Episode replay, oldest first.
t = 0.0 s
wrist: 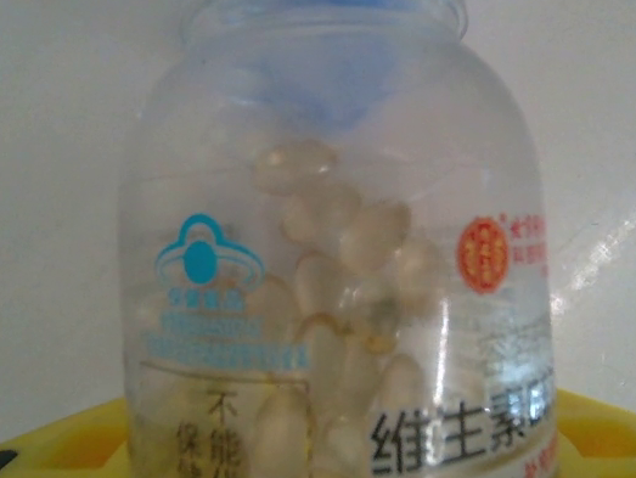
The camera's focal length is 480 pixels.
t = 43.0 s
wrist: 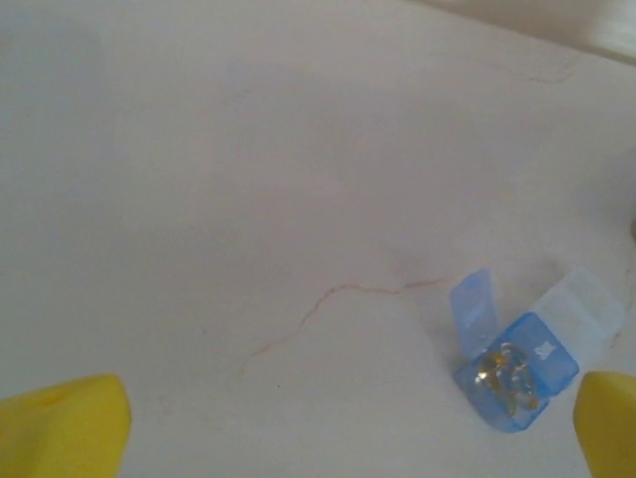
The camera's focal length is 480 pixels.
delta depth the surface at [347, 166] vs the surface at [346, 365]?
The surface at [347, 166] is 64 millimeters farther back.
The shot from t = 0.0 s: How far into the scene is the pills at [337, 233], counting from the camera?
The depth is 58 millimeters.
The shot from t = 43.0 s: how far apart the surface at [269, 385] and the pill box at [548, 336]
They're about 149 millimeters apart.
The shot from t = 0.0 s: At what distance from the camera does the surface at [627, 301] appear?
The depth is 124 millimeters.
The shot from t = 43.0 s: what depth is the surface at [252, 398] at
That's 219 millimeters.
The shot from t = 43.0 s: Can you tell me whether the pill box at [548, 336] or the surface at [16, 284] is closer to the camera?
Closer: the surface at [16, 284]
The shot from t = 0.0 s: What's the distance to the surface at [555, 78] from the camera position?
113 millimeters or so.
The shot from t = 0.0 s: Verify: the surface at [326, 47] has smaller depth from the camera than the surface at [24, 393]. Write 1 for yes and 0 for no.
1
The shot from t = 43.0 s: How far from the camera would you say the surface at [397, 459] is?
Its depth is about 222 millimeters.
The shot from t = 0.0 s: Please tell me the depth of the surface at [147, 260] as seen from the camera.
Approximately 63 millimeters.
